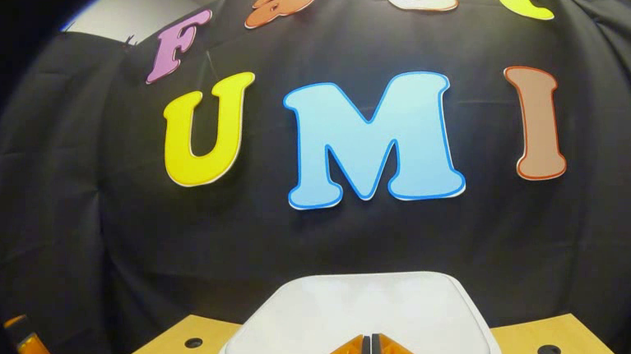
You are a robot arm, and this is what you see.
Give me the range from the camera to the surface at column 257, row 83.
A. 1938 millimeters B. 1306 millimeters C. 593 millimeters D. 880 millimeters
C
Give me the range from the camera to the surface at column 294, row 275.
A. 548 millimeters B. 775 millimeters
A
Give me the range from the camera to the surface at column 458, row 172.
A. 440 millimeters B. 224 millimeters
A
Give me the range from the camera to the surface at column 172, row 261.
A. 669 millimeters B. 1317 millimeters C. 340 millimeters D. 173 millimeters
A
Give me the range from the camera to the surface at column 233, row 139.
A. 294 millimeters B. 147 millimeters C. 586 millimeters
C
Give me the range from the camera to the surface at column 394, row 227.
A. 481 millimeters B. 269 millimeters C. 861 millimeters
A
